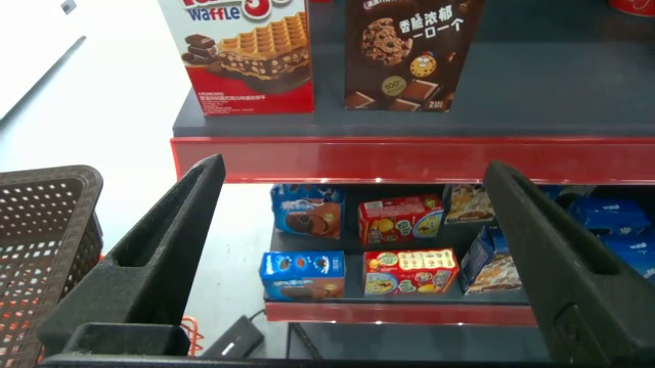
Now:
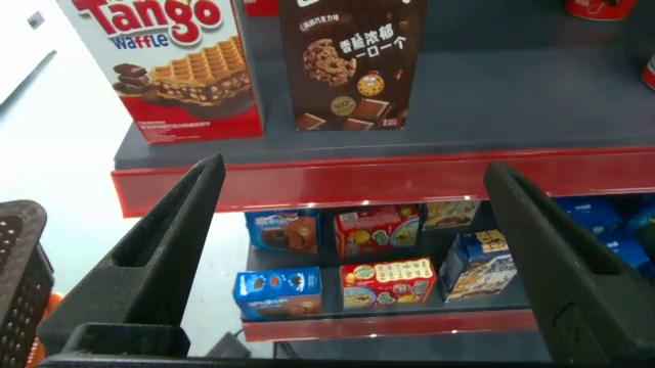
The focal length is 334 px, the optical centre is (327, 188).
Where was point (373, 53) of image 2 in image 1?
[429, 34]
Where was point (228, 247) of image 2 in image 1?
[246, 234]
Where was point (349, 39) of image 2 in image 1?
[409, 19]
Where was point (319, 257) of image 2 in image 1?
[342, 243]
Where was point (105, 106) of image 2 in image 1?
[132, 92]
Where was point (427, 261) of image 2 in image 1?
[450, 251]
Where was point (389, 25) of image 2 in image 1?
[449, 6]
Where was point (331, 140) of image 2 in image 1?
[378, 119]
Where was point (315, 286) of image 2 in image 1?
[339, 270]
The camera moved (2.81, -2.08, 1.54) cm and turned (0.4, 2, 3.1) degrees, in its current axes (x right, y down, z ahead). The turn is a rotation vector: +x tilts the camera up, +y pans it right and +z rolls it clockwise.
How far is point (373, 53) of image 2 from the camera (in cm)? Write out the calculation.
Same point in image 1: (429, 34)
Lens distortion: small
Without the rotation = (429, 34) rotated by (-0.4, -2, -3.1) degrees = (408, 33)
Disparity in x = 408 - 373 = 35 px
Pixels from centre = 408 - 327 = 81 px
Depth = (focal length × move right - pixels from centre × move ahead) / disparity = (334 × 2.81 - 81 × 1.54) / 35 = (938.54 - 124.74) / 35 = 813.8 / 35 = 23.3 cm
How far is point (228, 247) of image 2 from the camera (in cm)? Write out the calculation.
Same point in image 1: (246, 234)
Lens distortion: small
Without the rotation = (246, 234) rotated by (-0.4, -2, -3.1) degrees = (236, 241)
Disparity in x = 236 - 228 = 8 px, too small to triangulate
Depth by eye ≈ 134.5 cm
